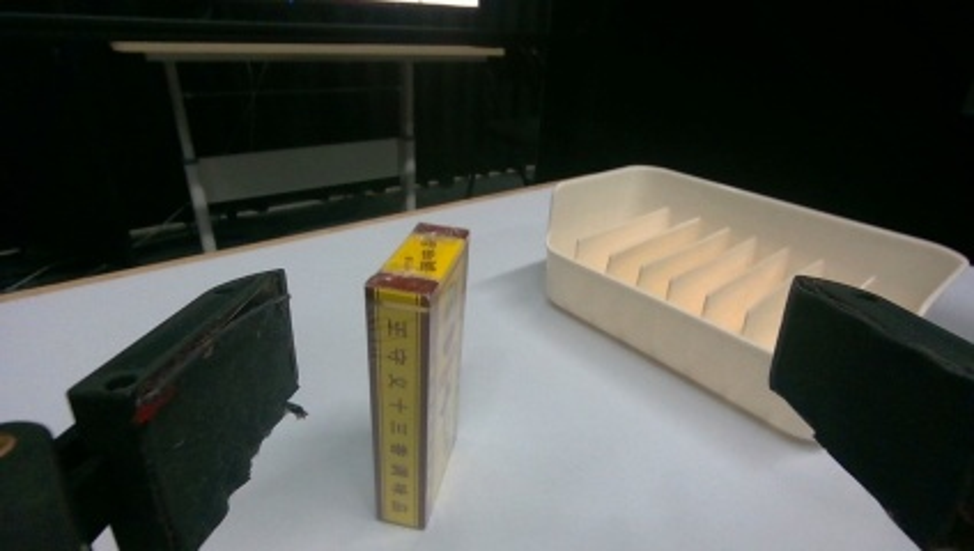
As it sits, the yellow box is 12 centimeters tall.
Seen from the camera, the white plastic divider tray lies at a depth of 33 centimeters.
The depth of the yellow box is 17 centimeters.
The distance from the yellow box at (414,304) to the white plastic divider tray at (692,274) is 23 centimeters.
